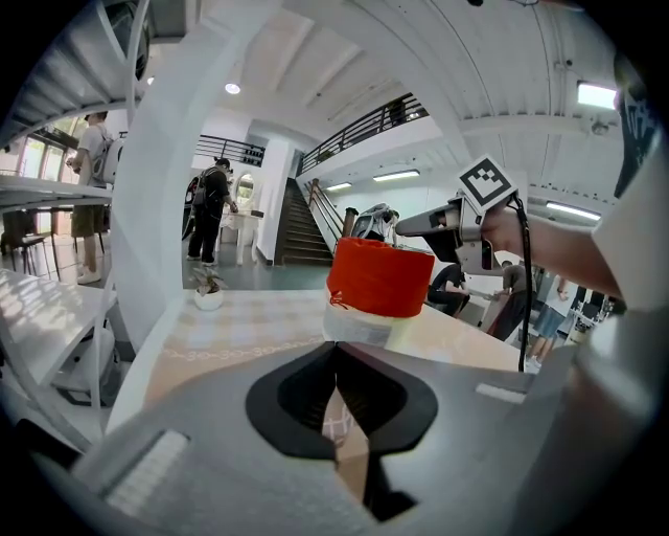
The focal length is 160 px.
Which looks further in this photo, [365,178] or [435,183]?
[365,178]

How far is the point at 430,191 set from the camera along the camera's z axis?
9.408 feet

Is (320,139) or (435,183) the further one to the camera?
(320,139)

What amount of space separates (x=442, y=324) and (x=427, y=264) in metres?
0.34

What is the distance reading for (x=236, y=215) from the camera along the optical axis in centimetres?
217.9

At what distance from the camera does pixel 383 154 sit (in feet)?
8.61

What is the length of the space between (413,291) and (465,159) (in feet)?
11.76

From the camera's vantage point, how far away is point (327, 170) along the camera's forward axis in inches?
158.75

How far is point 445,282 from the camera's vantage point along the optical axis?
6.358 ft

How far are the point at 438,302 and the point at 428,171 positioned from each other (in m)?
2.80

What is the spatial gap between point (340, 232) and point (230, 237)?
2.64 m

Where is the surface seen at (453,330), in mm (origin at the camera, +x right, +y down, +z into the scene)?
(354, 191, 384)

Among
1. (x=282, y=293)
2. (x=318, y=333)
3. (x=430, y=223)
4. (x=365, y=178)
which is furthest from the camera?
(x=365, y=178)

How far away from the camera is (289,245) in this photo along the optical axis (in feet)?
10.54

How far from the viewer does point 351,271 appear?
8.88 inches

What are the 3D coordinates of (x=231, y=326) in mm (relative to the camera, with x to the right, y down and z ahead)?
(-193, 114, 257)

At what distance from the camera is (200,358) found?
166mm

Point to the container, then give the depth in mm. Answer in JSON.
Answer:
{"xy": [377, 275], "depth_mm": 209}
